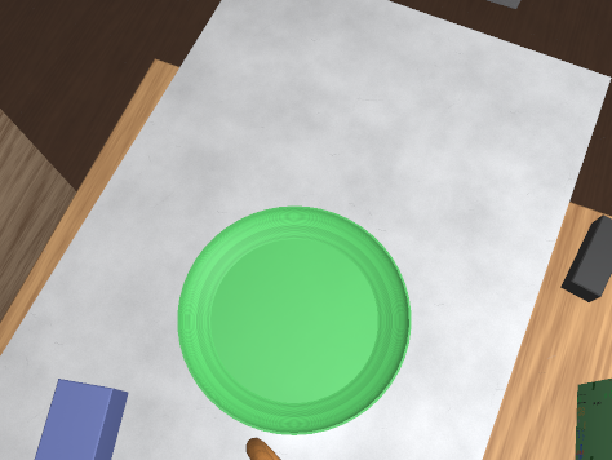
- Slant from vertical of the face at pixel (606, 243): 90°
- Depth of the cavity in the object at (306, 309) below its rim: 1.3 centimeters
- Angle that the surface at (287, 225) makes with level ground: 30°
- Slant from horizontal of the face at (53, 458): 0°
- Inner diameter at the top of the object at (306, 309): 15.2 centimeters
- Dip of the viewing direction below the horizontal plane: 68°
